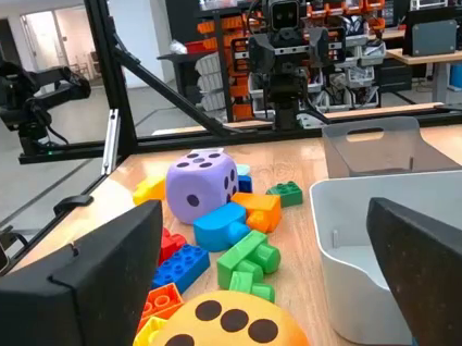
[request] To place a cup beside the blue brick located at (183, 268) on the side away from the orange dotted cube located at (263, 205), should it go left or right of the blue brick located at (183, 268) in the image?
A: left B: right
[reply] A
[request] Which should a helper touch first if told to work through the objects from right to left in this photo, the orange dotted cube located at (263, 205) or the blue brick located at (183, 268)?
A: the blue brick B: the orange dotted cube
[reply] B
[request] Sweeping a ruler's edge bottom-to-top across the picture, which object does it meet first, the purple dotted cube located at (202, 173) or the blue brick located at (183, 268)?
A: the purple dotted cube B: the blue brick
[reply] B
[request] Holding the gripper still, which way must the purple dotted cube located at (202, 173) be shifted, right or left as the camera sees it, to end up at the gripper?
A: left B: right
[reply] B
